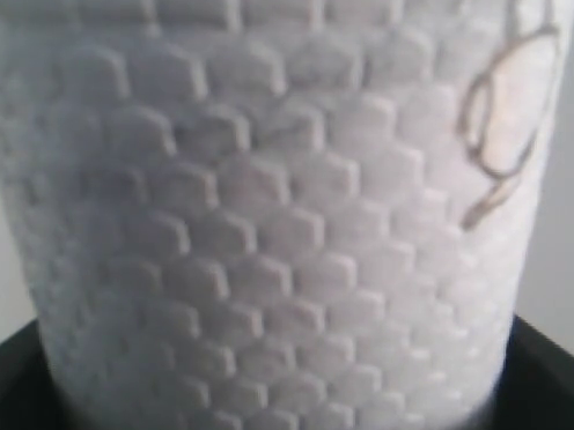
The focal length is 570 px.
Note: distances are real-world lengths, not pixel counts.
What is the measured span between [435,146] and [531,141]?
0.013 meters

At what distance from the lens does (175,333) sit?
6.5 cm

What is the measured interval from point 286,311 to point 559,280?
45.1 cm

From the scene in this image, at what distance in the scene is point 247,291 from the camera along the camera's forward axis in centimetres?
6.2

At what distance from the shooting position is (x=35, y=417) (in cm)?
8.2

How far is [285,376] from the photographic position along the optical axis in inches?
2.64

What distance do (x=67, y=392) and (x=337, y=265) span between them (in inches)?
1.75

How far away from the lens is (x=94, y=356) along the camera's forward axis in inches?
2.80

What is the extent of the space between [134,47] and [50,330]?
0.041 m

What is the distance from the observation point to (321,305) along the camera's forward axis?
0.207 feet

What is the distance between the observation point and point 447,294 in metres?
0.067

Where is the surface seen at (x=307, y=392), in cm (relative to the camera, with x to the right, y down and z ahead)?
(0.2, 2.1, 6.8)

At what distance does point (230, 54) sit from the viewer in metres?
0.051

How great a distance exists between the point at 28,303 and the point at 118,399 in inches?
23.26

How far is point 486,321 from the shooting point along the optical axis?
0.242 ft

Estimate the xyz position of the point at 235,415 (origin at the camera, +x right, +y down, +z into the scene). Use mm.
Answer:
(-6, 24, 69)

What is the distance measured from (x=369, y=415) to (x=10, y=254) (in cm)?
59.2

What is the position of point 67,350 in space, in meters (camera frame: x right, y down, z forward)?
(-0.028, 0.017, 0.074)
